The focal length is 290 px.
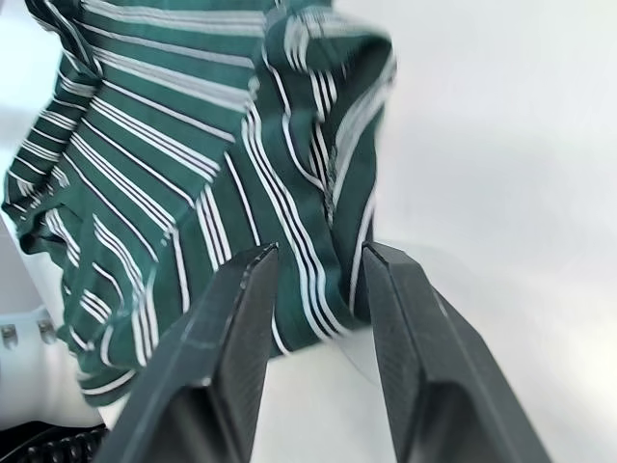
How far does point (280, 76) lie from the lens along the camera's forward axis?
0.421ft

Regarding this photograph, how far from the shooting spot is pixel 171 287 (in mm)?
156

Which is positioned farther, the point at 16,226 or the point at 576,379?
the point at 16,226

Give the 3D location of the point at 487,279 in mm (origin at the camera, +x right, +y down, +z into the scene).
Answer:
(58, 11, 95)

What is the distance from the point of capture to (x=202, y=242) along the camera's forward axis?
15.0 centimetres

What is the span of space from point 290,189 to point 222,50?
10.0cm

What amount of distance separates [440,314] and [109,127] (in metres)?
0.27

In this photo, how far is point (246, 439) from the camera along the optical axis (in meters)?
0.07

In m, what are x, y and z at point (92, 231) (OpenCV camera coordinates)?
(-0.171, -0.012, 0.230)

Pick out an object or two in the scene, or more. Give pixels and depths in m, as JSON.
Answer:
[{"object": "cloth", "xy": [318, 253], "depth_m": 0.114}]

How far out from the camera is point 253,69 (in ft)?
0.47

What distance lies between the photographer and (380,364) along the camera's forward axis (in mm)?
73

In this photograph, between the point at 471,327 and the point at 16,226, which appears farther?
the point at 16,226

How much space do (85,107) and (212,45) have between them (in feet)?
0.52

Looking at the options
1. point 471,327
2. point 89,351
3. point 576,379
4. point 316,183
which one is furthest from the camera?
point 89,351

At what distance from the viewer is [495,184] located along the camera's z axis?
97 millimetres

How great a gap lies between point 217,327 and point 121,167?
212mm

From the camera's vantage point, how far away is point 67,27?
0.24 meters
